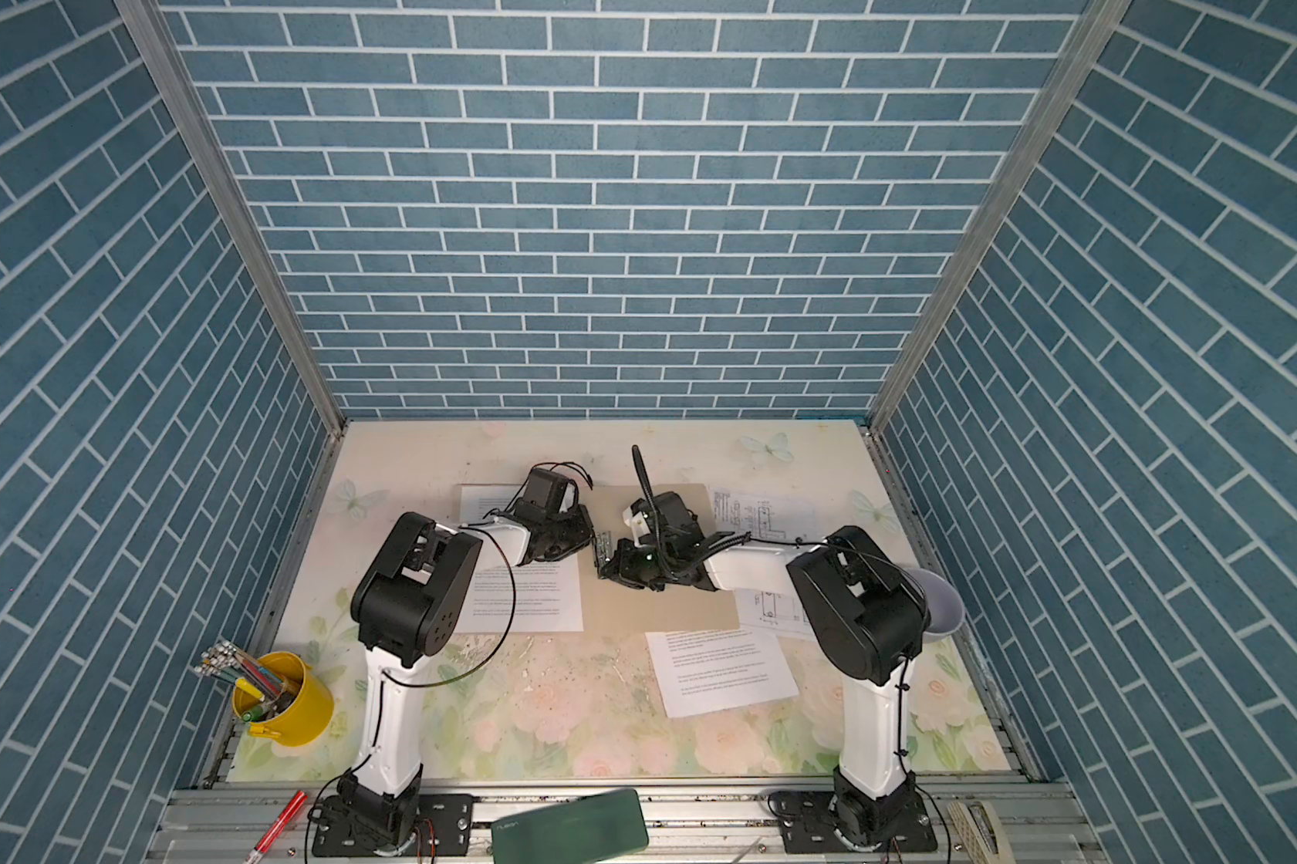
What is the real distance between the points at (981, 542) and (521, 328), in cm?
89.6
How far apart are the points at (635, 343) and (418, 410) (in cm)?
50.5
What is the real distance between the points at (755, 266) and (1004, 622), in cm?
71.1
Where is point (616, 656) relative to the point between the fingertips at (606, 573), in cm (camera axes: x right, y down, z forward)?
1.3, 11.8, -8.6
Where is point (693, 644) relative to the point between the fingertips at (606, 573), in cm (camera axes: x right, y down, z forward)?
13.9, 10.2, -7.2
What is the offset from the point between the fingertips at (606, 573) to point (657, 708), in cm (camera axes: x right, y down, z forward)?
7.3, 17.8, -13.8
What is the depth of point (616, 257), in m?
0.984
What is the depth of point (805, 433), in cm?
124.4
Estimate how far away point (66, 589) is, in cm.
61.5
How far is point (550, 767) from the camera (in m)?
0.800
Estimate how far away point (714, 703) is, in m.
0.861
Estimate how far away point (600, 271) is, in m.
1.005
